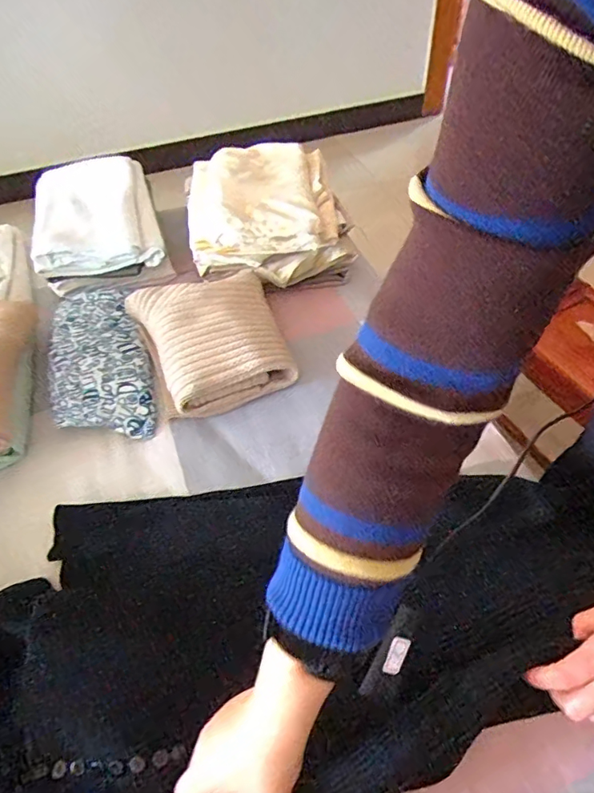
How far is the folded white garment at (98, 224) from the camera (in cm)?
85.7
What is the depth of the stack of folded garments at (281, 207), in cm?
85.6
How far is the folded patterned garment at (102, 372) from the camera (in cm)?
71.6
